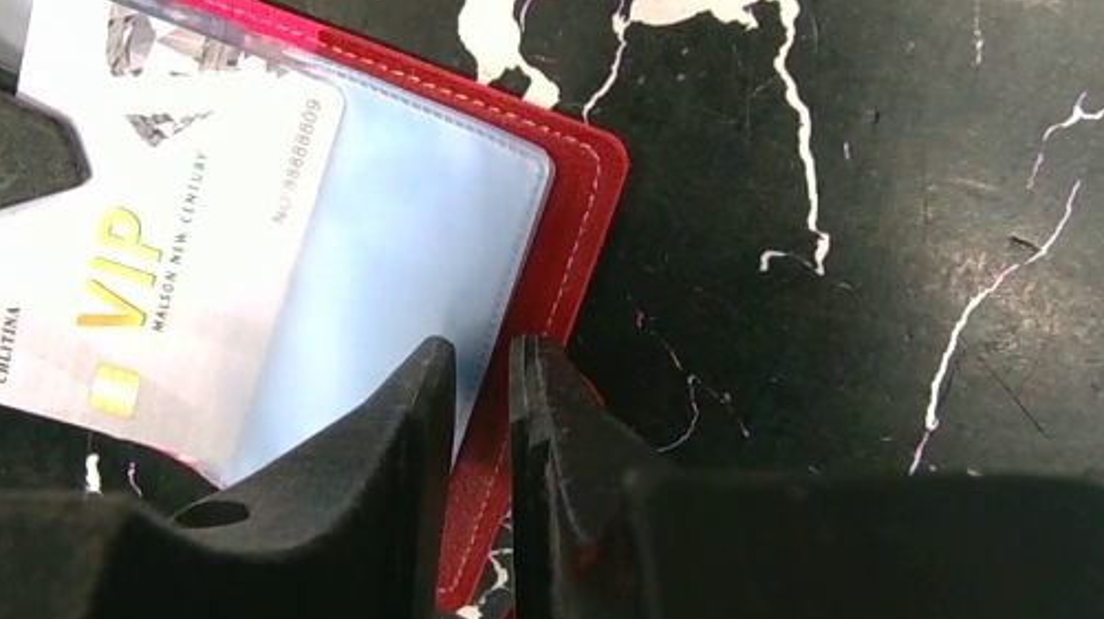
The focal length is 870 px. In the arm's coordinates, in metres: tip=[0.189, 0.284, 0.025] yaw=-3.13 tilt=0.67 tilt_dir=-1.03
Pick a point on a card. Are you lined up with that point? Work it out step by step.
Card: at (133, 285)
Where the gripper would land, going straight down: (486, 347)
Error right in the picture ≈ -0.070 m
Error up in the picture ≈ 0.005 m
Picture right, in the arm's axes = (cos(yaw), sin(yaw)) = (cos(-3.13), sin(-3.13)) = (-1.000, -0.012)
Picture up, in the arm's axes = (-sin(yaw), cos(yaw)) = (0.012, -1.000)
Move = error right · picture right + error up · picture up = -0.070 · (-1.000, -0.012) + 0.005 · (0.012, -1.000) = (0.070, -0.004) m
Target = tip + move = (0.189, 0.284) + (0.070, -0.004) = (0.259, 0.280) m
Distance to move = √(0.070² + (-0.004)²) = 0.070 m
Lined up (within 0.02 m)? 0.070 ≥ 0.02, so no
